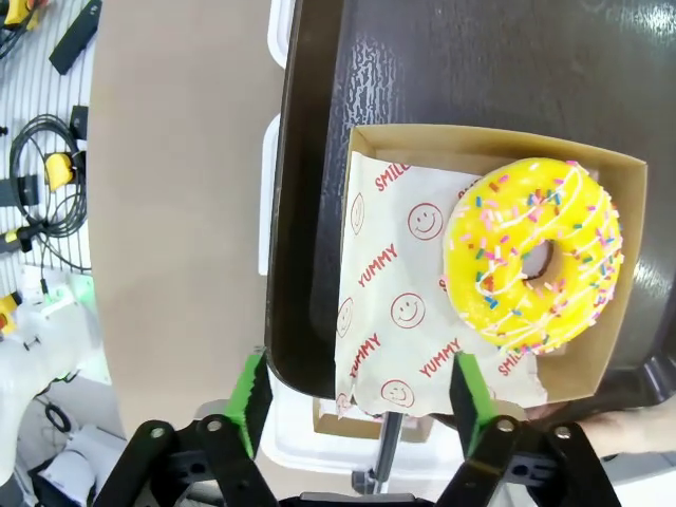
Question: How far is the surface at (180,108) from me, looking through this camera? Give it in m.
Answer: 0.385m

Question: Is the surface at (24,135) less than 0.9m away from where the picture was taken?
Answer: yes

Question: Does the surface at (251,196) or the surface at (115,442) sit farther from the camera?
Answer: the surface at (115,442)

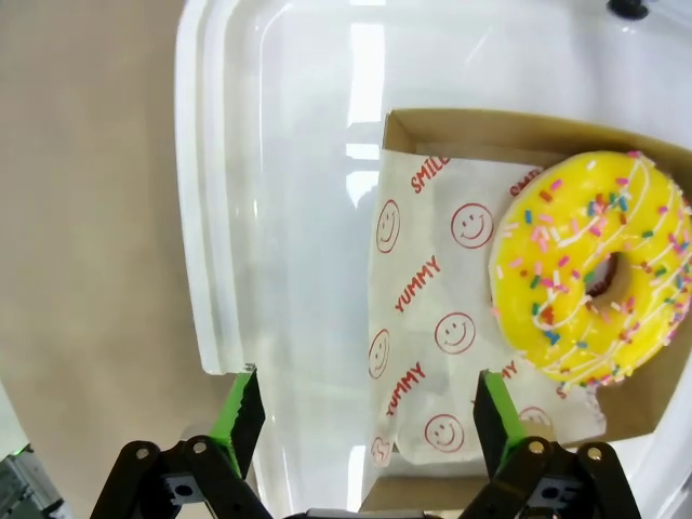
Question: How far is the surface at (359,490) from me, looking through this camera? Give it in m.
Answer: 0.203m

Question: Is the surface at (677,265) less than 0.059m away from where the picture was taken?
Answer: no

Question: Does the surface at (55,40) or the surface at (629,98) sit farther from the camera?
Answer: the surface at (55,40)

